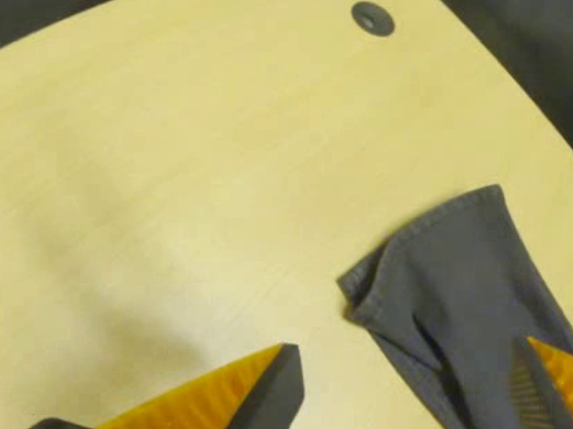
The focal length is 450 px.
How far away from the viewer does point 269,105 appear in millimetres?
430

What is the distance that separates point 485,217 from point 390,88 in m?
0.211

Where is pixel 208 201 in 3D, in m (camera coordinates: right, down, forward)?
(-0.068, -0.012, 0.376)

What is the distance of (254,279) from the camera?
36.6cm

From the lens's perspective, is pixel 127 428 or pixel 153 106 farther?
pixel 153 106

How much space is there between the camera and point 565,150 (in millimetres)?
598

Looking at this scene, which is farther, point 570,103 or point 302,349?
point 570,103

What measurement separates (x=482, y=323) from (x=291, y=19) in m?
0.451

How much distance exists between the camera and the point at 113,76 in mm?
382

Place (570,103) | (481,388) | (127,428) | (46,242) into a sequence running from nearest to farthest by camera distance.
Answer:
(127,428) < (46,242) < (481,388) < (570,103)

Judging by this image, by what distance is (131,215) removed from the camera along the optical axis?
0.348 meters

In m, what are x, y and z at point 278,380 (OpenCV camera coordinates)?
(-0.005, 0.062, 0.136)

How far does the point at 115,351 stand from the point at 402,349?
0.250m

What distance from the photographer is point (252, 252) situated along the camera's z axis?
1.230 ft

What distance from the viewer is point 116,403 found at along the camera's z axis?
29.0cm

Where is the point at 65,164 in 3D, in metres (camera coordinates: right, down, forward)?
(-0.190, -0.041, 0.340)

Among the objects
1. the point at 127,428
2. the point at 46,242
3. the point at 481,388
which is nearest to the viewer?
the point at 127,428

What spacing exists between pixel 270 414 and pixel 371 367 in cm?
27.4

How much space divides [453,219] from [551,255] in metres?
0.173

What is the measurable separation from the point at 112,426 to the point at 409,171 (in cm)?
42.5

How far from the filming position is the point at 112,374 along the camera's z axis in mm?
297

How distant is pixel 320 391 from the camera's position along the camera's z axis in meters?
0.349

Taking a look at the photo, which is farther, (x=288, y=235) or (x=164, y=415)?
(x=288, y=235)
